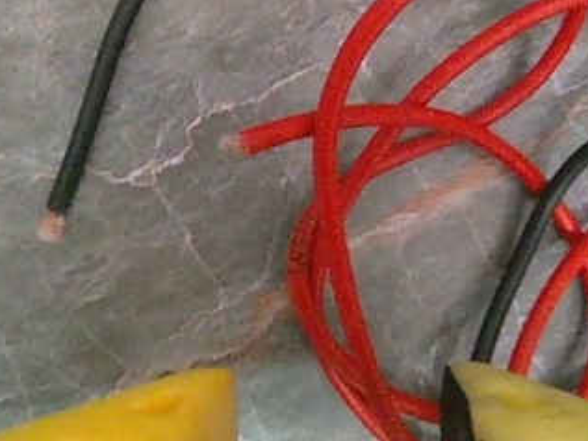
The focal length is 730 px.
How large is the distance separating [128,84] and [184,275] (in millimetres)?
31

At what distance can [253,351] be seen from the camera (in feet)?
0.401

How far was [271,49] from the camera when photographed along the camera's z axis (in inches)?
4.50

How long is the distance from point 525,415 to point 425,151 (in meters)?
0.052

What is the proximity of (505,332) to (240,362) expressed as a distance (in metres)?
0.046

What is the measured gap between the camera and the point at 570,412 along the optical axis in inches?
3.04

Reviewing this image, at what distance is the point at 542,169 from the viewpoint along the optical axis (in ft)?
0.410

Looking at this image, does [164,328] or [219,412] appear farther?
[164,328]

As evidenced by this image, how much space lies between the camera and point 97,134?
113 mm

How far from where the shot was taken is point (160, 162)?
0.115m

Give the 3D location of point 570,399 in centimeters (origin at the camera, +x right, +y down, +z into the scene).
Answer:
(3.0, 1.9, 8.1)

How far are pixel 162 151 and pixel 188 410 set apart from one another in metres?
0.046

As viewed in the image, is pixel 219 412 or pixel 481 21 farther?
pixel 481 21

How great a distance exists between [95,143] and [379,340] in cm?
5.6

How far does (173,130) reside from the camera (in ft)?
0.375

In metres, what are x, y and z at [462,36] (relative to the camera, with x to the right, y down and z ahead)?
(0.028, -0.031, 0.119)

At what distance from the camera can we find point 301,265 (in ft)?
0.384

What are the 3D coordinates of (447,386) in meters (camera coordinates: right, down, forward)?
(0.018, 0.020, 0.089)

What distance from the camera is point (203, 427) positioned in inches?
3.23
